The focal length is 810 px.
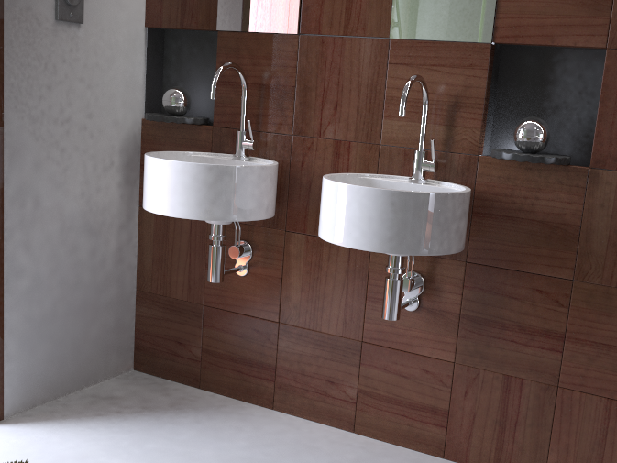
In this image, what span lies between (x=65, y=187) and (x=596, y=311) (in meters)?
1.70

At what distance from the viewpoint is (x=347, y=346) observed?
2649 mm

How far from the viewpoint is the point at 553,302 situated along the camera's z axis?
7.54 ft

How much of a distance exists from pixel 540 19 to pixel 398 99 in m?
0.47

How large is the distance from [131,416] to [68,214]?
0.70 m

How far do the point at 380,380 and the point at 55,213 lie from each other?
1.18 metres

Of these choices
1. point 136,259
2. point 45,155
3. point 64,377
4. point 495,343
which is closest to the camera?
point 495,343

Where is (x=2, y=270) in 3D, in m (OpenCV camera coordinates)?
(-0.93, 0.12, 2.51)

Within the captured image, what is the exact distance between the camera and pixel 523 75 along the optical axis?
2.39m

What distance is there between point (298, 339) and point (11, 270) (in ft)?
3.07

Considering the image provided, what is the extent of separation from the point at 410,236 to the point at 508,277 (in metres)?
0.44

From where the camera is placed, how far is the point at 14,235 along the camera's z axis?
253cm

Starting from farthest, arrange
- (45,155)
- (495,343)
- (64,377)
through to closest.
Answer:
(64,377) > (45,155) > (495,343)

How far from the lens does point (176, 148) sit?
2899 millimetres

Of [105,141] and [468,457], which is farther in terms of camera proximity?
[105,141]

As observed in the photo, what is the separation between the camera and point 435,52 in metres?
2.39

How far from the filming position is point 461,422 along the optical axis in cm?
248

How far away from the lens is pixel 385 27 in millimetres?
2463

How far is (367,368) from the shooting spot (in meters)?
2.62

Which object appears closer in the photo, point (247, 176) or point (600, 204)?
point (600, 204)

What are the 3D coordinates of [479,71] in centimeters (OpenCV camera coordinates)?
(49, -46, 234)

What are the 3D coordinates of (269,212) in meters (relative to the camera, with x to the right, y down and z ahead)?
(-0.12, -0.06, 2.53)
